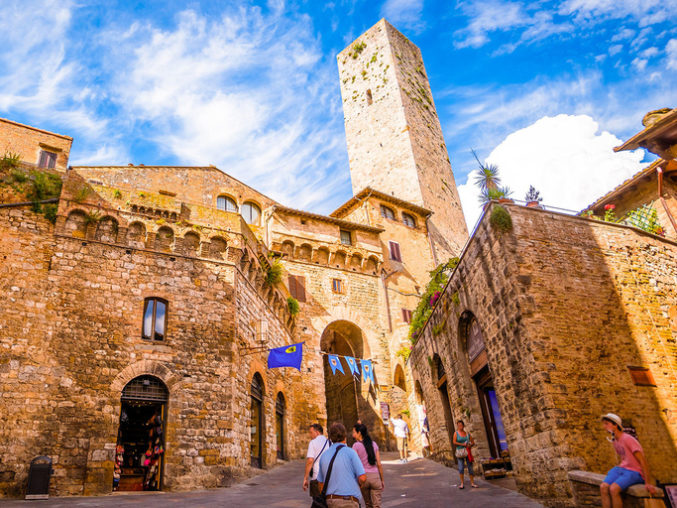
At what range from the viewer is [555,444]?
776cm

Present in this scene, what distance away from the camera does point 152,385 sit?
40.1 feet

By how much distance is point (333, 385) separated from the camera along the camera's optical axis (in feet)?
84.9

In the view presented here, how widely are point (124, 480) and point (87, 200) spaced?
7.45 meters

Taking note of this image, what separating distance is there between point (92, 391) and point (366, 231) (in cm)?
1794

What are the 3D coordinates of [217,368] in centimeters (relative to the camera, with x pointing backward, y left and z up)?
(-1309, 329, -311)

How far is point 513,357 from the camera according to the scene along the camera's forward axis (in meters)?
9.06

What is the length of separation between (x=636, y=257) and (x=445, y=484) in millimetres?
6543

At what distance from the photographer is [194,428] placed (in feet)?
39.4

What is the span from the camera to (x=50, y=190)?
1324 centimetres

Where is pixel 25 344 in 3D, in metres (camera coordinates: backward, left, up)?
(-11.23, 7.39, -2.14)

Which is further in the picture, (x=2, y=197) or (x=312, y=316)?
(x=312, y=316)

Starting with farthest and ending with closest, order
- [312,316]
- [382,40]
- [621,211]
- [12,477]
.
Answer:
1. [382,40]
2. [312,316]
3. [621,211]
4. [12,477]

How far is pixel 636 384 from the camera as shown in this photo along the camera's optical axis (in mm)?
9016

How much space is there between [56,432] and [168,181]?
16186 millimetres

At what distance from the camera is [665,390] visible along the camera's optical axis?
30.5ft

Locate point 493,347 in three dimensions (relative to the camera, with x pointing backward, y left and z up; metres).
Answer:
(-10.02, -3.17, -1.92)

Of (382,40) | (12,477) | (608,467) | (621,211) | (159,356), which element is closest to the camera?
(608,467)

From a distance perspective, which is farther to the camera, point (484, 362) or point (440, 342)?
point (440, 342)

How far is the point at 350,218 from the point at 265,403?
16161mm

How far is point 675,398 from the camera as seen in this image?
9.29 meters

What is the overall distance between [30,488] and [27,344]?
3.27m

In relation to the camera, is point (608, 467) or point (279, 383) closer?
point (608, 467)
